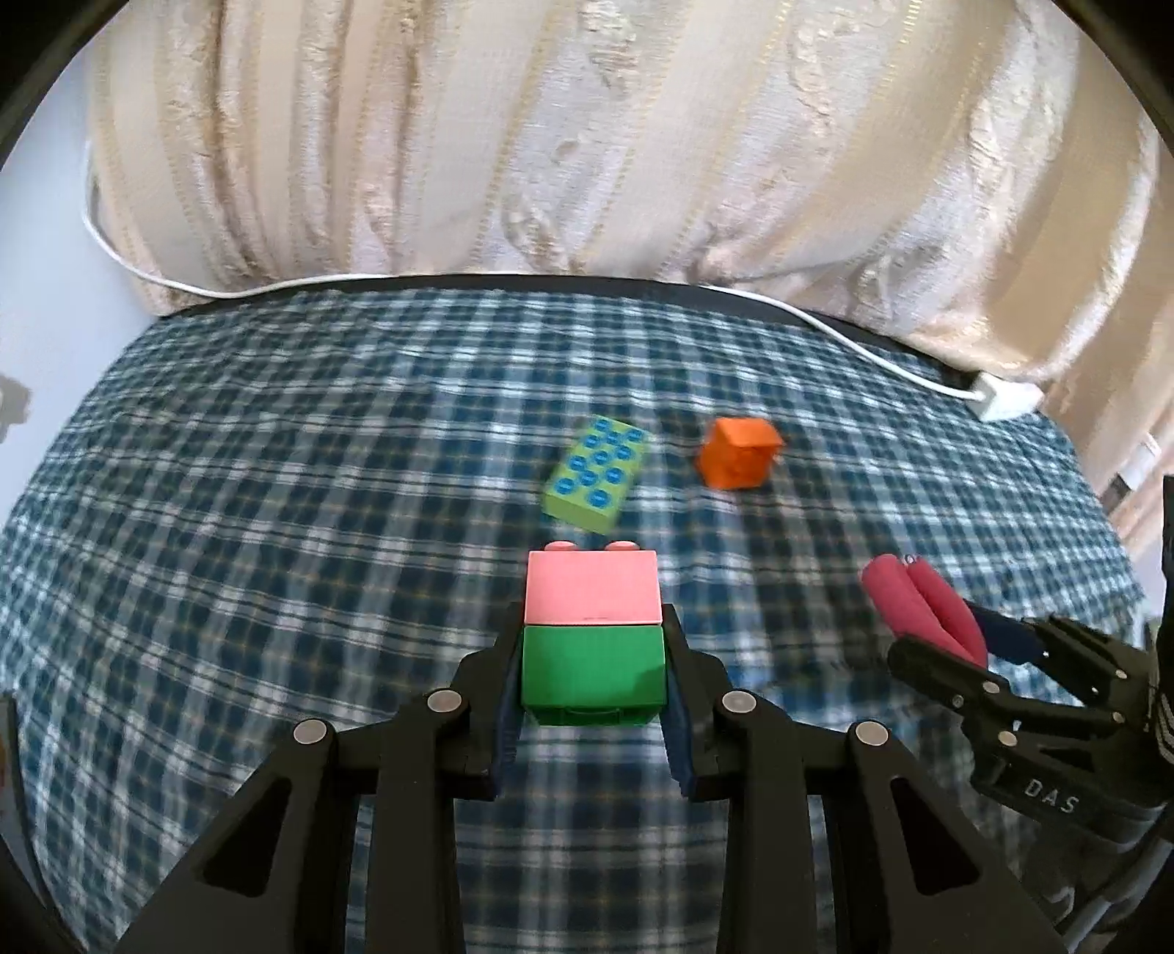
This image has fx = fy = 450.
- Trimming the image upward from its lower edge, which of the green block at (580, 674) or the orange cube at (739, 448) is the last to be trimmed off? Return JSON.
- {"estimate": "the orange cube"}
- If the camera may only move in a straight line, which of the orange cube at (739, 448) or the pink block at (572, 588) is the longer trip to bump? Return JSON.
- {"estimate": "the orange cube"}
- Scrolling through this picture from its upper end, which of the green block at (580, 674) or the orange cube at (739, 448) do you come across first? Return JSON.
- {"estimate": "the orange cube"}
